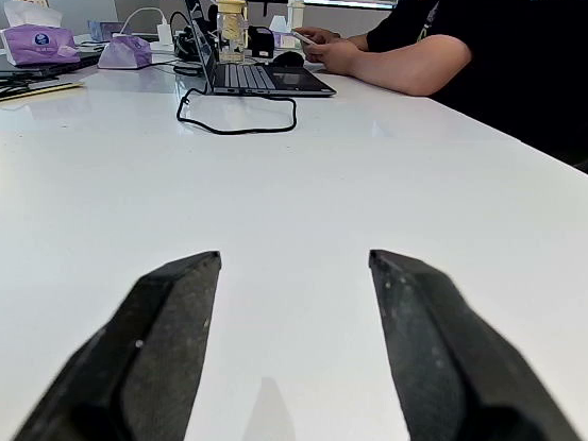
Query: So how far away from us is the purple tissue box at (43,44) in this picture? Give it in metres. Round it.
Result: It's about 0.67 m away.
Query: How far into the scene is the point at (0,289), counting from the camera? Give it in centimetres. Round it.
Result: Estimated at 18 cm.
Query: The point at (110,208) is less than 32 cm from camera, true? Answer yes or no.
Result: Yes
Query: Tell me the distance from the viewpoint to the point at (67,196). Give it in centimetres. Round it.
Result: About 27 cm from the camera.
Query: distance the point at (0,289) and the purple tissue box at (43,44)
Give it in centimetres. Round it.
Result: That's roughly 71 cm.
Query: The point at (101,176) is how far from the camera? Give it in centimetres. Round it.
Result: Approximately 30 cm.
